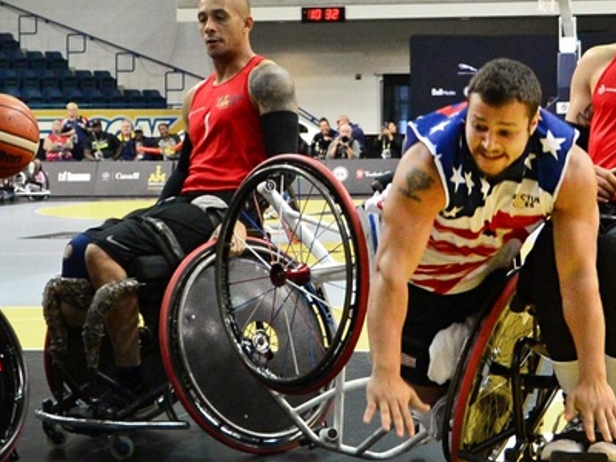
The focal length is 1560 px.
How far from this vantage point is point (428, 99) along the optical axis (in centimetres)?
2804

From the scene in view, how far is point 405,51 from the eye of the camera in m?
29.4

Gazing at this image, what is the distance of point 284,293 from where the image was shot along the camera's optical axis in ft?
16.6

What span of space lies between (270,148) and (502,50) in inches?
911

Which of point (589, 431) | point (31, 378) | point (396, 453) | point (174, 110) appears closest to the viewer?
point (589, 431)

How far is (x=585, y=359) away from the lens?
4.01 meters

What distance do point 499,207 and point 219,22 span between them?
164 centimetres

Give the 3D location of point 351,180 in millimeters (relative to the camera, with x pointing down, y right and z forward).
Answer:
(-720, 631, 22522)

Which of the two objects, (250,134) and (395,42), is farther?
(395,42)

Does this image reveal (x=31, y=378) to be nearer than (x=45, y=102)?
Yes

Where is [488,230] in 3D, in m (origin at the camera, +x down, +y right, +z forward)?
(0.00, 0.47, 4.10)

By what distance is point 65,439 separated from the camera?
212 inches

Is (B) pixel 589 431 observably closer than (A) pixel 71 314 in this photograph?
Yes

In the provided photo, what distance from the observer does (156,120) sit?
26362 millimetres

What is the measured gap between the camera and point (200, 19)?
18.0ft

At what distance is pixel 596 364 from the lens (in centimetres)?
401

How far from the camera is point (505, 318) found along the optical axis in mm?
4500

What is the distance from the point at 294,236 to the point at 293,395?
517 millimetres

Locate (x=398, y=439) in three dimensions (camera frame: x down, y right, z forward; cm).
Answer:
(71, 31, 532)

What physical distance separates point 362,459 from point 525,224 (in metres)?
1.24

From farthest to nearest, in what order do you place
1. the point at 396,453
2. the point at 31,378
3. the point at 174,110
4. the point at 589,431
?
the point at 174,110 → the point at 31,378 → the point at 396,453 → the point at 589,431

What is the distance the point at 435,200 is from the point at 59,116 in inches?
894

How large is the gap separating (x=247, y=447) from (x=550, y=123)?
61.1 inches
